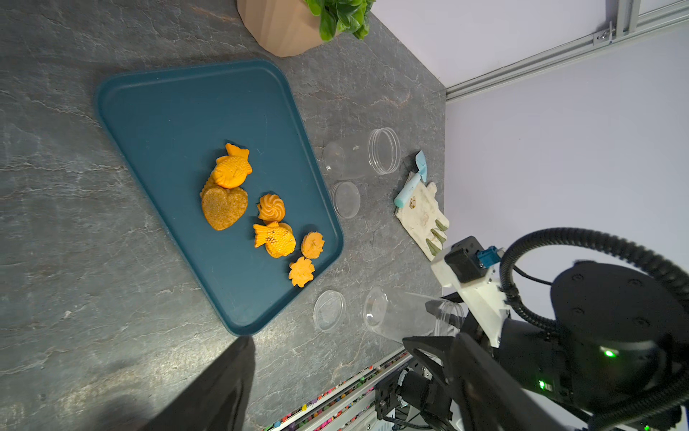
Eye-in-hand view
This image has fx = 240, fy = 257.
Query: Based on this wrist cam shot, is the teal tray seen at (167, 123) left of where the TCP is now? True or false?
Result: True
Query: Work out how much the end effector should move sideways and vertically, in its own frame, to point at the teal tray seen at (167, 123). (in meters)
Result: left by 0.194, then up by 0.051
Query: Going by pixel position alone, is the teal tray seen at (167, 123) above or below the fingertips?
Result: Above
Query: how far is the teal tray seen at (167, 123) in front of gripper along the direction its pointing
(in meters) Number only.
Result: 0.210
